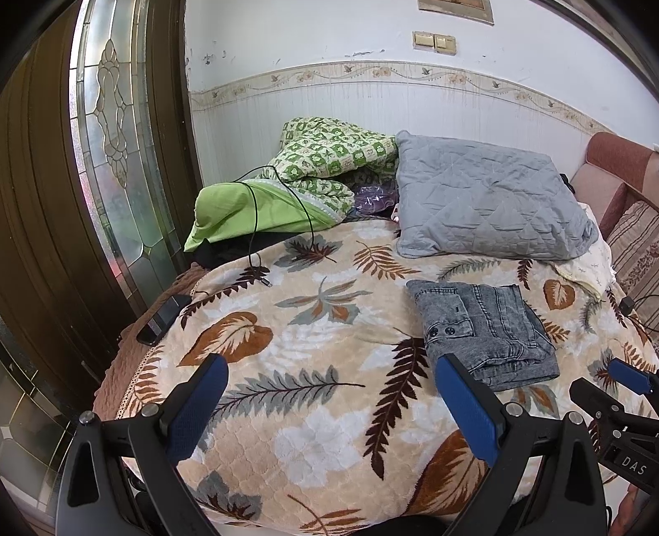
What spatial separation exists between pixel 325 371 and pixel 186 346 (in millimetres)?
247

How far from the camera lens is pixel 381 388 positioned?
311 millimetres

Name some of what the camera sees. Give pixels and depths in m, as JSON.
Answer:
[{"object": "pants", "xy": [485, 326], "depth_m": 0.328}, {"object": "dark phone", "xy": [164, 314], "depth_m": 0.448}]

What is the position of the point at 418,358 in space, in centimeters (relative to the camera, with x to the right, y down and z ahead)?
(13.4, 13.4, 35.0)

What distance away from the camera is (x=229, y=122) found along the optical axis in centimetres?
96.9

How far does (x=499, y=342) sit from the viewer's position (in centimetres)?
27.3

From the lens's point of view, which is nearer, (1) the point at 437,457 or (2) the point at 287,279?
(1) the point at 437,457

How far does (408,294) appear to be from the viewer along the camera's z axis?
0.486 meters

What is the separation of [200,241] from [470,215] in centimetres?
69.4

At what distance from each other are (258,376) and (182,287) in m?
0.323

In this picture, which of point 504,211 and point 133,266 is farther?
point 133,266

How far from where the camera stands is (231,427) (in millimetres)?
263

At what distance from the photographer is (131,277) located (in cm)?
72.1

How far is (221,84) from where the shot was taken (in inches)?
34.14

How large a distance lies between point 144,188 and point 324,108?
767mm

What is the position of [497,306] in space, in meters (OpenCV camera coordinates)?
(0.291, 0.062, 0.370)

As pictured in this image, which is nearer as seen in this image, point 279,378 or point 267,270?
point 279,378

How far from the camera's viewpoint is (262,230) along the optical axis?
60.1cm
